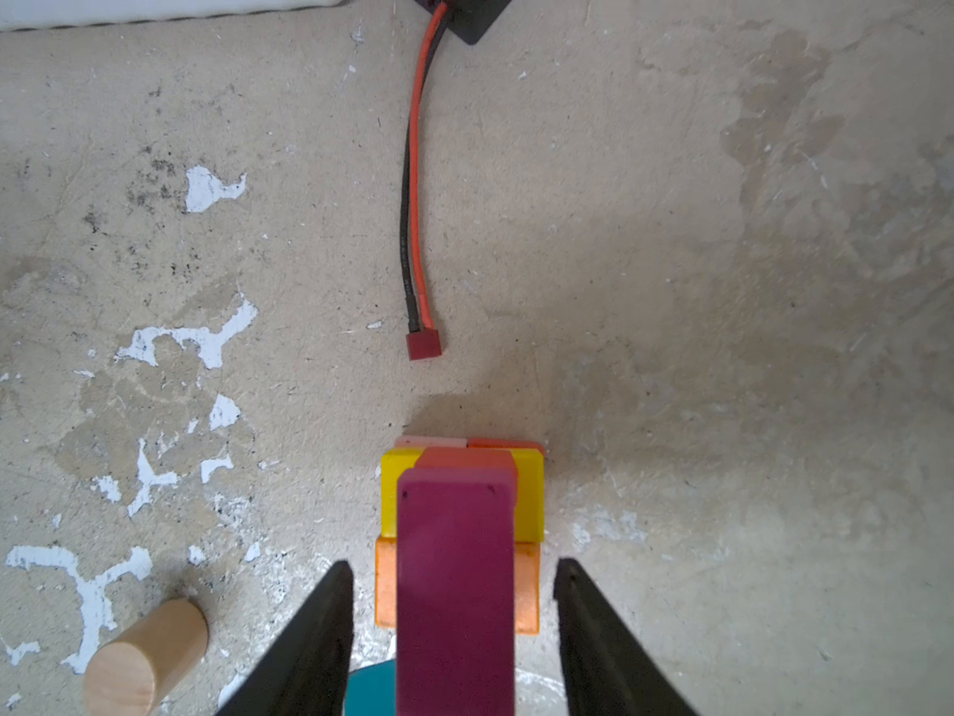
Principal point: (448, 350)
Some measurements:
Find x, y, z, in meters, such that the red plug is at the fingertip point plus (x, y, z) along the camera axes x right, y down, z forward.
(-0.011, -0.056, 0.074)
Vector, fingertips to the tan cylinder, camera axes x right, y down, z forward, meters.
(-0.114, 0.057, 0.057)
